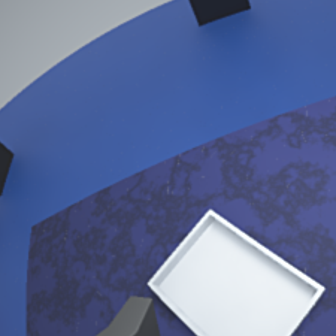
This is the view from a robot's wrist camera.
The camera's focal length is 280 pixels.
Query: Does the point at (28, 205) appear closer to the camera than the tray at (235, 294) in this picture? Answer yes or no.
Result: No
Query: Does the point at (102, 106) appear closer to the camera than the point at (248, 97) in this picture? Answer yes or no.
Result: No
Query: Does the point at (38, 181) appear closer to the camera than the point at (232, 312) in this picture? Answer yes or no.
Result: No
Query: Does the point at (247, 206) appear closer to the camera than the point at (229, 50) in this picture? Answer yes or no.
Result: Yes
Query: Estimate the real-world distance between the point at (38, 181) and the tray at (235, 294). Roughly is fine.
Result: 2.3 m
